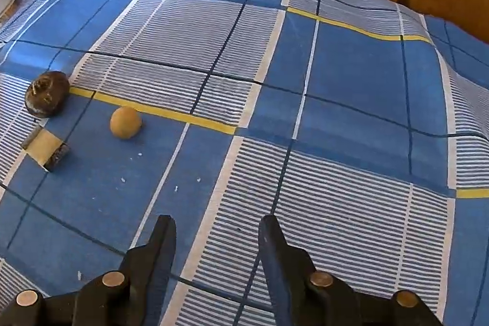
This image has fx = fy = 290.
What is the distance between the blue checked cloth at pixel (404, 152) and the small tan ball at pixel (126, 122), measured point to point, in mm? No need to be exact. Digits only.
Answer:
210
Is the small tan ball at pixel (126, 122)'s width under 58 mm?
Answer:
Yes.
